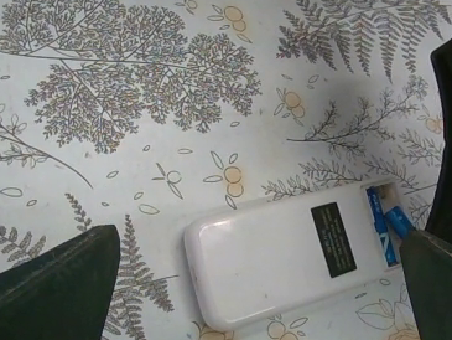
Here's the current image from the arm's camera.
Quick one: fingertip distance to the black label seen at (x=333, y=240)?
~10.8 centimetres.
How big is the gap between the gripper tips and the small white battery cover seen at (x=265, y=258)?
~8.5 centimetres.
